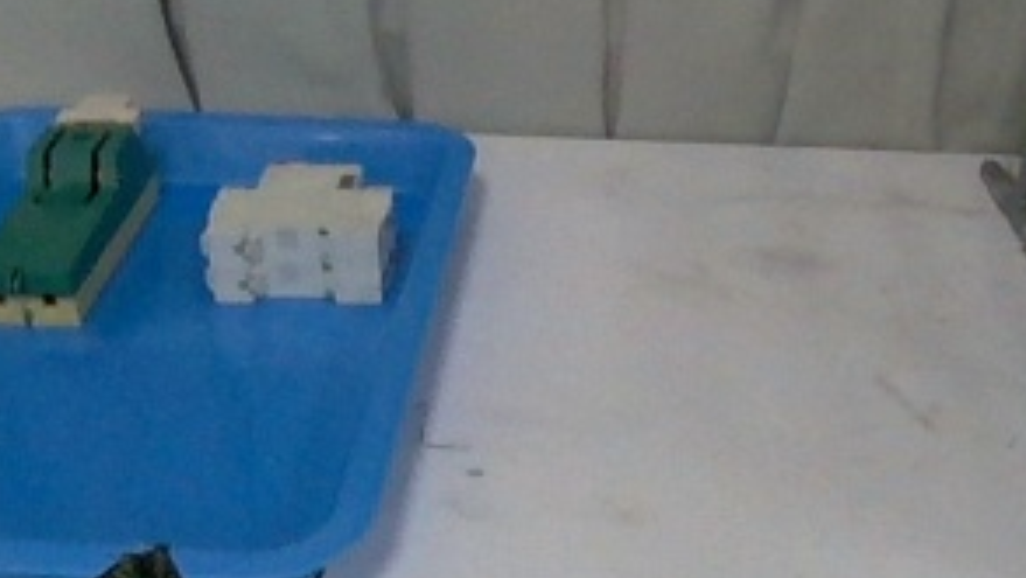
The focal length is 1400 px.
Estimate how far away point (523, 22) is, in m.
0.70
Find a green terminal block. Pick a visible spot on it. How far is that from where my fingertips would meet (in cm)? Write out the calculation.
Where the fingertips would meet: pixel (727, 567), depth ≈ 10.2 cm
Green terminal block: pixel (57, 250), depth ≈ 59.5 cm
Forward = object depth − fingertip depth = 59.5 − 10.2 = 49.3 cm
Right of the fingertips ≈ -24.2 cm
Down from the fingertips ≈ -3.1 cm
Distance = √(forward² + right² + down²) = √(49.3² + (-24.2)² + (-3.1)²) = 55.0 cm
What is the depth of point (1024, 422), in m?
0.55
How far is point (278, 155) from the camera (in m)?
0.70
